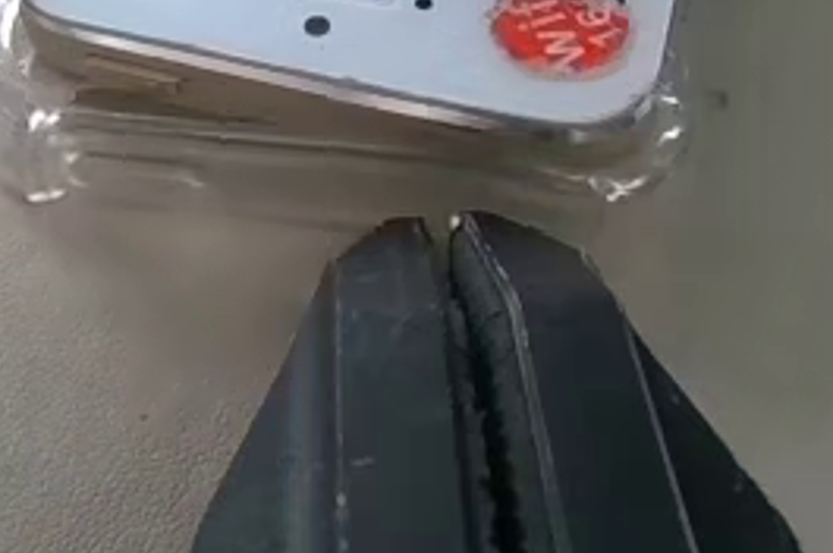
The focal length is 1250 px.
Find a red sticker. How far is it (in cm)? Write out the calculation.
Pixel: (567, 32)
Edges: (492, 13), (623, 44)
Size in pixels = sqrt((623 - 492)^2 + (44 - 13)^2) = 135 px
Real size ≈ 1.1 cm
Depth = focal length * real size / size in pixels = 1250 * 1.1 / 135 = 10.2 cm
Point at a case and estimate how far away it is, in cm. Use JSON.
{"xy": [58, 133], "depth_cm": 10.7}
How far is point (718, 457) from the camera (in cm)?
6.7
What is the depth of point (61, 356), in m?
0.10
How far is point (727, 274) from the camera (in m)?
0.11
